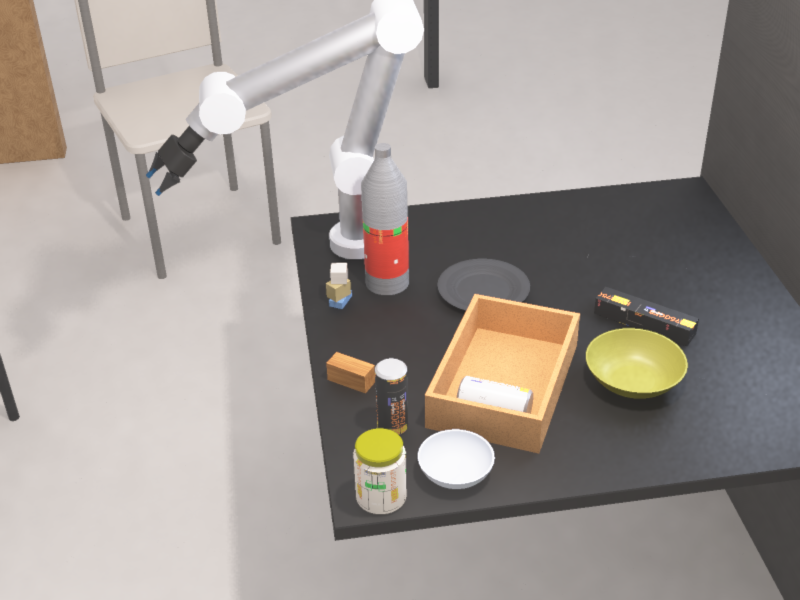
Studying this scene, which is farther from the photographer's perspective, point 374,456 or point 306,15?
point 306,15

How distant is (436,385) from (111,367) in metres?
1.438

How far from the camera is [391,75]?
2087 millimetres

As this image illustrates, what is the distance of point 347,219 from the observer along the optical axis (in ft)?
7.436

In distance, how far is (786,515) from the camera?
7.531 feet

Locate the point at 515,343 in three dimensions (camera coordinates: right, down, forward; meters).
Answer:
(0.217, 0.082, 2.060)

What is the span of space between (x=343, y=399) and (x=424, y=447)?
21.3cm

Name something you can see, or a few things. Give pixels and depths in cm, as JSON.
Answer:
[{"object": "box", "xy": [646, 315], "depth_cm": 206.3}, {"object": "bowl", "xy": [636, 362], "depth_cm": 200.5}]

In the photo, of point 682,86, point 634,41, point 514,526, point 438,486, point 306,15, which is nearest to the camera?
point 438,486

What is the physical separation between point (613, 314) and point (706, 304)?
19.6 centimetres

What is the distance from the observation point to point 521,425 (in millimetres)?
1807

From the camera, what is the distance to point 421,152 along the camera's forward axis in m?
3.951

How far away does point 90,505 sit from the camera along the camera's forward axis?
261.1 centimetres

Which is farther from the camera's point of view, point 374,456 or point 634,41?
point 634,41

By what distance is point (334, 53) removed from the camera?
205.3 centimetres

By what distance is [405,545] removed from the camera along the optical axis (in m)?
2.494

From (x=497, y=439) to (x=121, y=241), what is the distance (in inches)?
79.92

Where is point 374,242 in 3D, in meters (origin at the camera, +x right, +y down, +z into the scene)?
(-0.049, -0.111, 2.126)
